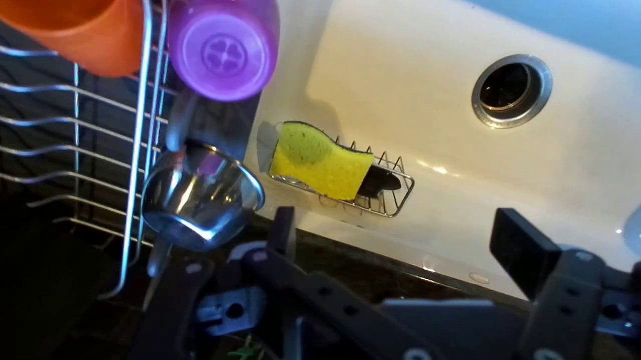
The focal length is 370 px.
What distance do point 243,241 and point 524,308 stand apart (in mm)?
377

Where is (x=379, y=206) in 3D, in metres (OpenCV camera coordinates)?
(0.080, 0.035, 0.516)

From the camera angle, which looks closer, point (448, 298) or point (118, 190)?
point (118, 190)

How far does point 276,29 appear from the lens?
8.46 inches

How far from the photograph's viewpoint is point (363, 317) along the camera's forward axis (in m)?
0.082

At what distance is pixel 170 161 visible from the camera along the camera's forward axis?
26.6 centimetres

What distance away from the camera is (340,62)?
54.3 centimetres

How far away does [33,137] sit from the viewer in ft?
1.138

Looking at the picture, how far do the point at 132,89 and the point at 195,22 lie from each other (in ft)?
0.548

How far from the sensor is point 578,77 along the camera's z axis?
546 millimetres

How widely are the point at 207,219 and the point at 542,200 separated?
58.7cm

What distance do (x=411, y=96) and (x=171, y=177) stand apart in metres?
0.410

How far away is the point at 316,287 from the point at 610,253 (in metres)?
0.740

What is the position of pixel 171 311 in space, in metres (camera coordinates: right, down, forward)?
(-0.037, 0.032, 0.090)

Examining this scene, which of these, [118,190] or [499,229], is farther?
[118,190]

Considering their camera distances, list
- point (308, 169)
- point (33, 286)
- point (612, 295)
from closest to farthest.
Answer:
point (612, 295) → point (33, 286) → point (308, 169)

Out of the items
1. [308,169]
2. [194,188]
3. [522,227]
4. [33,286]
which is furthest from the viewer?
[308,169]

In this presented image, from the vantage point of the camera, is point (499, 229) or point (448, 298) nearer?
point (499, 229)

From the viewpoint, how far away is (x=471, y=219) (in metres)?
0.575

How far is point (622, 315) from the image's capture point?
11.2 centimetres

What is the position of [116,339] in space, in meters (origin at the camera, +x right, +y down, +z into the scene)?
(-0.236, 0.182, 0.421)

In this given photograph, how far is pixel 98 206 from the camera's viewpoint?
382 millimetres

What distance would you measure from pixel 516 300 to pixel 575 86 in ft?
1.088
